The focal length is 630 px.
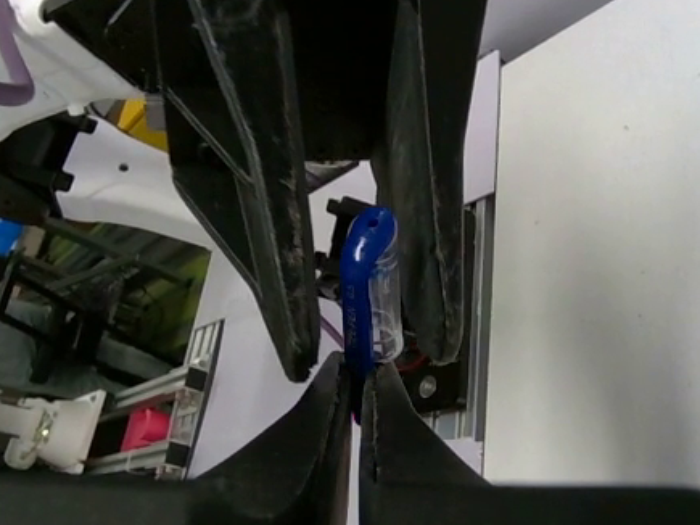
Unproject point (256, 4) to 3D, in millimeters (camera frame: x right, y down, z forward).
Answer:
(-17, -48, 121)

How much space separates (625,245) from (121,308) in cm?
335.7

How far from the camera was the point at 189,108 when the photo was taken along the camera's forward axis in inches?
6.04

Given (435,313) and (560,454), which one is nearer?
(435,313)

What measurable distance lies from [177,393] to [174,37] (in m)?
0.85

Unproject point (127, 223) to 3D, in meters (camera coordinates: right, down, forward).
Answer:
(-0.161, -0.028, 0.470)

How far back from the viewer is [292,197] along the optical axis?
0.397 ft

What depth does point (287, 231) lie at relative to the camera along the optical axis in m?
0.12

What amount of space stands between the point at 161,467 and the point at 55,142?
0.57 m

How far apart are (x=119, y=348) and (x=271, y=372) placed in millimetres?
2094

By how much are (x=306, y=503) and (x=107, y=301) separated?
325.7 centimetres

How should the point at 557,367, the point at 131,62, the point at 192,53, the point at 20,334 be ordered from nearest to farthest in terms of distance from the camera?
1. the point at 192,53
2. the point at 131,62
3. the point at 557,367
4. the point at 20,334

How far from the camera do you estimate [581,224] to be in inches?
19.84

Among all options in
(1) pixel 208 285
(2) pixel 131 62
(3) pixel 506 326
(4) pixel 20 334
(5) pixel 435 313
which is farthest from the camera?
(4) pixel 20 334

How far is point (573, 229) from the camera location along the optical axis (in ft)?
1.67

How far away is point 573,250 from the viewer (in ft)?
1.64

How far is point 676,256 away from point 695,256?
0.01m

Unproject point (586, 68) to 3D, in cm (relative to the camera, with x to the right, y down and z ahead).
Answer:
(21.9, -17.9, 57.6)

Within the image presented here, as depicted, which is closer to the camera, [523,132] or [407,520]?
[407,520]

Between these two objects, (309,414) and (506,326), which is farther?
(506,326)

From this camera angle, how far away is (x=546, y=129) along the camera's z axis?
0.58 m

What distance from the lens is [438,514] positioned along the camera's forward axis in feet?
0.10

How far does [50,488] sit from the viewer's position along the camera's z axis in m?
0.03
